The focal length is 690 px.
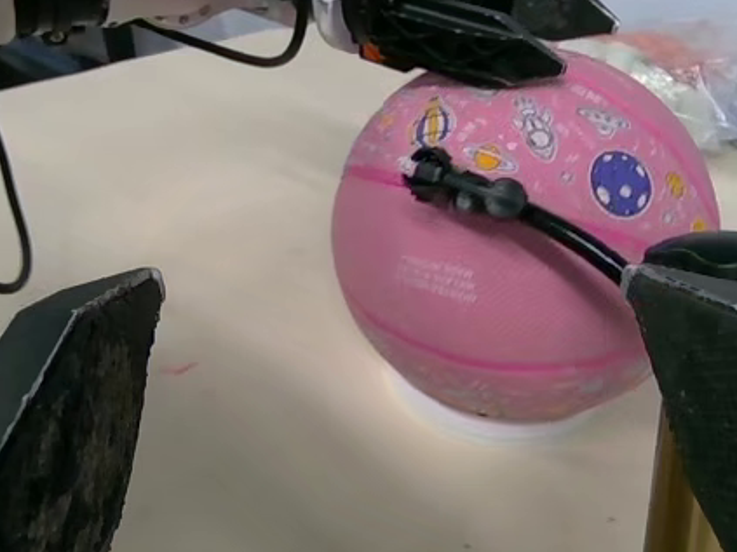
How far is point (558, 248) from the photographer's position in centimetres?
25.5

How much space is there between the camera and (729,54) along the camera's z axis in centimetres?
65.6

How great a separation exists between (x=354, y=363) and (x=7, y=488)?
1.057 ft

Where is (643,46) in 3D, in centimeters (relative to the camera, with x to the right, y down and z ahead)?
(27.9, -23.4, 69.3)

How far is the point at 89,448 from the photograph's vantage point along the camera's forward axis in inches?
2.83

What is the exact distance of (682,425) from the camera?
0.298ft

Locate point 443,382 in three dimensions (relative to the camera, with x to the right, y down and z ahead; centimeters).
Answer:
(3.3, 4.7, 30.5)

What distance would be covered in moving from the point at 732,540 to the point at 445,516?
0.762 feet

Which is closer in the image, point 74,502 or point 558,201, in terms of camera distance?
point 74,502

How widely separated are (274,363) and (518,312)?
15.7cm

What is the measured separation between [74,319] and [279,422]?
27.9cm

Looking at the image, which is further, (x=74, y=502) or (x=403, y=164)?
(x=403, y=164)

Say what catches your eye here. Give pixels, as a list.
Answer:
- small white ring [467, 420]

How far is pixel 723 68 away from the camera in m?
0.642

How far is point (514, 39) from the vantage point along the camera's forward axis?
25.8 centimetres

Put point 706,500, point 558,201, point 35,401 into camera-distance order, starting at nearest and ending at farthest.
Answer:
point 35,401
point 706,500
point 558,201

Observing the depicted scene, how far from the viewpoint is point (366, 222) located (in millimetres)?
293

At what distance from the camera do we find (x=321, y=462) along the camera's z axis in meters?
0.322
